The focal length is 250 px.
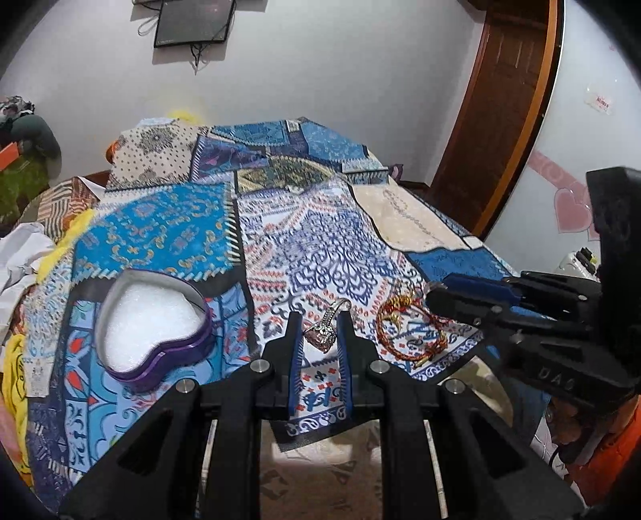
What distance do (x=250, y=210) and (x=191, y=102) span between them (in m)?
1.257

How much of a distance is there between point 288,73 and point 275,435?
1.571m

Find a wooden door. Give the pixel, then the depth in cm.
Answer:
(493, 120), 131.7 cm

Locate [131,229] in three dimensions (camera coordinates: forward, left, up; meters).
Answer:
(0.238, 0.237, 0.036)

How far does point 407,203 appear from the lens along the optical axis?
417 mm

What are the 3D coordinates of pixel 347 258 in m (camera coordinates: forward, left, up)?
(0.221, -0.024, 0.000)

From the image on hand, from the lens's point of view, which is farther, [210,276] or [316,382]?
[210,276]

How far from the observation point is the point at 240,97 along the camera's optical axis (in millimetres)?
1139

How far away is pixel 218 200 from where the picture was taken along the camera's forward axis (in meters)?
0.334

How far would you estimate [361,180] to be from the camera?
0.621 m

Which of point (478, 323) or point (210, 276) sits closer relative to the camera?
point (478, 323)

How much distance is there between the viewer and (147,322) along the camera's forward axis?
15.1 cm

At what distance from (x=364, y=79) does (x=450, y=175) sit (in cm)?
111.6

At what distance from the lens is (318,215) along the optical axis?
0.288 m

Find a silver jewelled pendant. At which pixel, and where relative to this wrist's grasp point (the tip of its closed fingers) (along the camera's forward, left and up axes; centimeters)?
[320,335], offset (-0.3, 0.0, -0.7)

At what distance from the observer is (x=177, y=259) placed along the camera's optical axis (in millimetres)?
240

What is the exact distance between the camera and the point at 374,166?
64.0cm

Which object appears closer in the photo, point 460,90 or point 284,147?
point 284,147

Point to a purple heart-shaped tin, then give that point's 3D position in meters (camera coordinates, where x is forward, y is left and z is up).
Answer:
[154, 320], at (0.155, 0.129, -0.048)

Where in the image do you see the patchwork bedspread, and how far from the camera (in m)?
(320, 247), 0.224 m

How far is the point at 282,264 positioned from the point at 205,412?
158 mm
